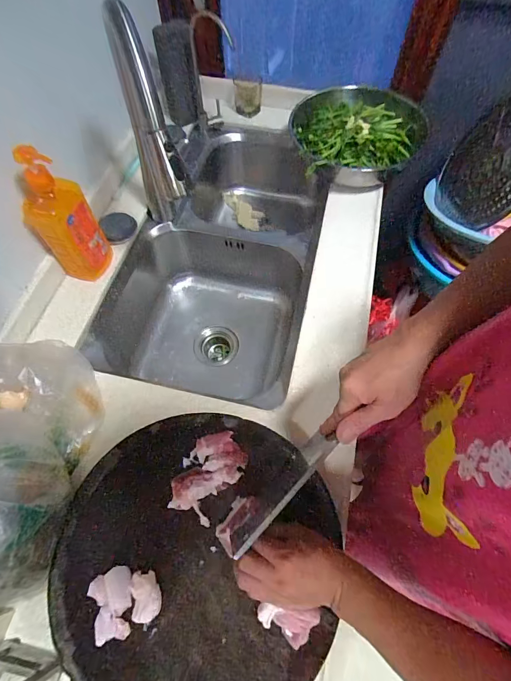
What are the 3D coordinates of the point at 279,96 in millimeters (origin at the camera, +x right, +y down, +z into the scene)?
(66, -662, 962)

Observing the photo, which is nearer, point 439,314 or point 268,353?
point 439,314

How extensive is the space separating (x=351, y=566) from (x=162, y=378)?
0.56 m

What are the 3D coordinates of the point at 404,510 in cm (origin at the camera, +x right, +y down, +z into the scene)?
(18.2, 20.7, 43.2)

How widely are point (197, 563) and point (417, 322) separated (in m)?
0.40

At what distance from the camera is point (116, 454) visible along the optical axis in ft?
1.68

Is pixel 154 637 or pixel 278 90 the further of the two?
pixel 278 90

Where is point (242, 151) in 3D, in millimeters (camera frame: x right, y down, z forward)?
(-37, -546, 1026)

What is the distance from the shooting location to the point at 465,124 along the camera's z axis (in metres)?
0.81

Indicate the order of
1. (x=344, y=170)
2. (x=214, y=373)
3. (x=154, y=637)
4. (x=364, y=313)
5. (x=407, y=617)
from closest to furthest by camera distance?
(x=407, y=617), (x=154, y=637), (x=364, y=313), (x=344, y=170), (x=214, y=373)

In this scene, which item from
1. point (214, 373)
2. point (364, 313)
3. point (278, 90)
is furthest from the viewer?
point (278, 90)

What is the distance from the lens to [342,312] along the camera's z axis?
684 mm

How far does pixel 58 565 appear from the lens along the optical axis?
44.5 centimetres

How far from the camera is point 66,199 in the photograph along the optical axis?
603 millimetres

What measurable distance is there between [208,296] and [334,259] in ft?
1.13

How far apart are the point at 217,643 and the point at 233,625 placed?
0.94 inches

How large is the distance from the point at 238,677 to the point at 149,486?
0.24 m

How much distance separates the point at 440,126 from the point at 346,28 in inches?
12.01

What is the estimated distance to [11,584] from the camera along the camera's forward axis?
405 mm

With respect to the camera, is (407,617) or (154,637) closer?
(407,617)

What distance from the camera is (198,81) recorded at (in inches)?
37.75

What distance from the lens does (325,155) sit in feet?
2.50

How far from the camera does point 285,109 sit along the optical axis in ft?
3.17
